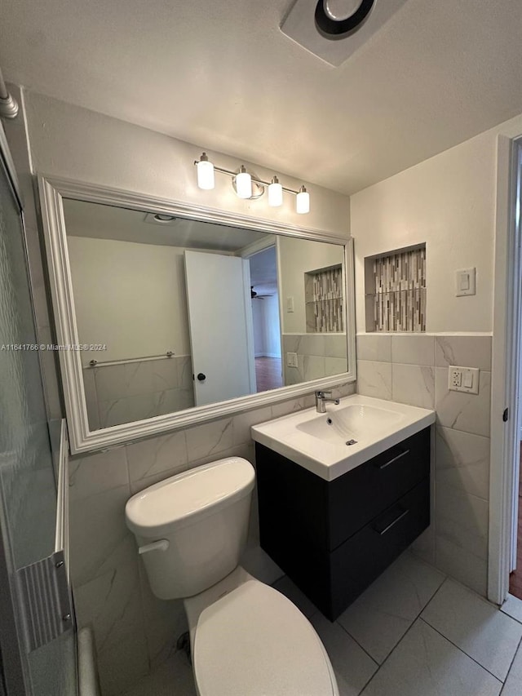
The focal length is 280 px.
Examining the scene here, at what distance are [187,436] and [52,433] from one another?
18.2 inches

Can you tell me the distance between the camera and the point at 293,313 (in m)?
1.67

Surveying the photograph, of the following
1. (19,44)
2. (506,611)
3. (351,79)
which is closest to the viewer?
(19,44)

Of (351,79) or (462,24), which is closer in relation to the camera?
(462,24)

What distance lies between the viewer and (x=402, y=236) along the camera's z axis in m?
1.47

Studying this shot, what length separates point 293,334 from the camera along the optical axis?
1661 millimetres

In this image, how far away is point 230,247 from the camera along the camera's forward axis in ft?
4.50

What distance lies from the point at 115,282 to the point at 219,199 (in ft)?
1.86

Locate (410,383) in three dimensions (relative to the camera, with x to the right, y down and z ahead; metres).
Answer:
(0.81, 0.19, 1.50)

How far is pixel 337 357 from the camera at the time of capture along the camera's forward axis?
174 cm

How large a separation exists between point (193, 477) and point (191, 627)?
0.44m

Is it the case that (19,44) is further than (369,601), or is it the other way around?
(369,601)

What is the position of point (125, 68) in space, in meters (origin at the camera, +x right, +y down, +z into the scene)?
(-0.39, -0.80, 0.80)

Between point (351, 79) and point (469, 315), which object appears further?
point (469, 315)

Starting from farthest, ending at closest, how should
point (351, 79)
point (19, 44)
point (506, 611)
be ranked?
point (506, 611) → point (351, 79) → point (19, 44)

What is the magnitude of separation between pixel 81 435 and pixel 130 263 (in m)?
0.65

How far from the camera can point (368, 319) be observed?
1730 mm

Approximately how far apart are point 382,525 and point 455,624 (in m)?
0.58

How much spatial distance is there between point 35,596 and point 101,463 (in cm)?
72

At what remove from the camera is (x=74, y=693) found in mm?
702

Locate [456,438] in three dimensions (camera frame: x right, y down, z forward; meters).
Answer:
(0.94, 0.44, 1.34)

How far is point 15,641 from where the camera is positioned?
0.27 m

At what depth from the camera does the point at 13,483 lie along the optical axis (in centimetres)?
38
